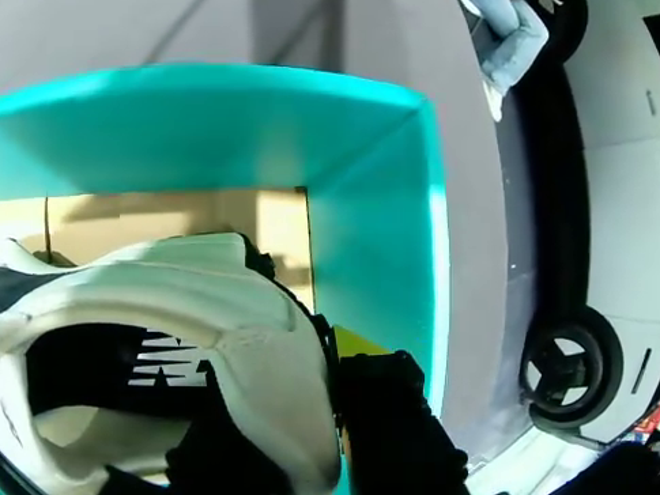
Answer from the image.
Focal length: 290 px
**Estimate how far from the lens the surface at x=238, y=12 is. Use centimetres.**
18.9

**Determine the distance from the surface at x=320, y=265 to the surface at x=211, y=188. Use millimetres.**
97

